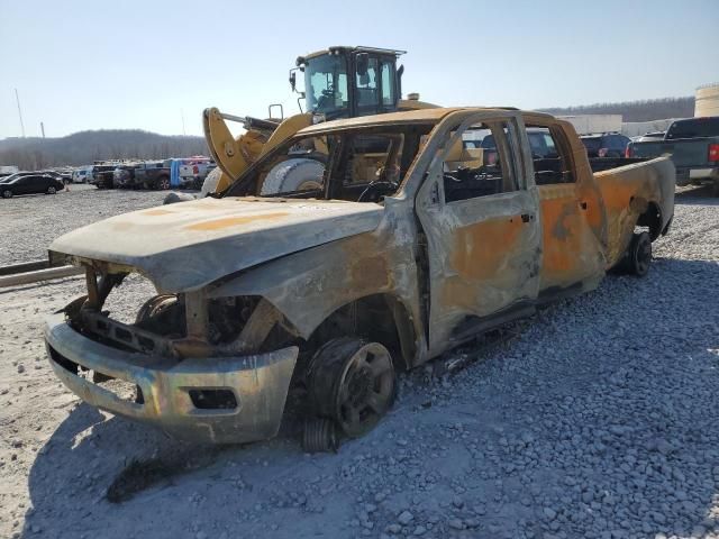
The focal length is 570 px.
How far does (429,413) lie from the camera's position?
3.47 metres

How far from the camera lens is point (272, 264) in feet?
9.31

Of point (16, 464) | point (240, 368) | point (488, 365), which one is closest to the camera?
point (240, 368)

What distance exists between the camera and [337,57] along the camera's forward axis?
1011 centimetres

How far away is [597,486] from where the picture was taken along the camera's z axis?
2.69 metres

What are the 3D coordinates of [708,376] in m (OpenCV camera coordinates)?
(2.28, 0.70, 3.72)

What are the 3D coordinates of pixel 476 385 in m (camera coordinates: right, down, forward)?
(0.79, 0.78, 3.80)

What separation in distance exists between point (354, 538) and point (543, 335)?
2747 millimetres

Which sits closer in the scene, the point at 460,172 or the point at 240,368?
the point at 240,368

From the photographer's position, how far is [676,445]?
2.96 m

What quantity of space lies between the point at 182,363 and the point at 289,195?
2403 mm

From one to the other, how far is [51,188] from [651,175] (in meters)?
34.6

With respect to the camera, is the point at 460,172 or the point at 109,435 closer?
the point at 109,435

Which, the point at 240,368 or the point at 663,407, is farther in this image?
the point at 663,407

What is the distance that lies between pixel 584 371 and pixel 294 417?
6.64ft

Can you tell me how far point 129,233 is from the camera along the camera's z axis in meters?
3.14

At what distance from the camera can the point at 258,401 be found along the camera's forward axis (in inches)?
107

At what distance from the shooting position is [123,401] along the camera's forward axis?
2.83 m

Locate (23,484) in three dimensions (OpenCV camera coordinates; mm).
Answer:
(-1787, 1143, 3021)

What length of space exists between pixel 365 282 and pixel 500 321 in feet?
4.59

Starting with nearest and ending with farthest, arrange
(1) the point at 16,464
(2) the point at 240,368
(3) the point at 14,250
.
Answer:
(2) the point at 240,368, (1) the point at 16,464, (3) the point at 14,250

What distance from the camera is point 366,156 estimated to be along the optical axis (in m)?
5.44

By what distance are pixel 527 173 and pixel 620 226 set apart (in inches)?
72.7
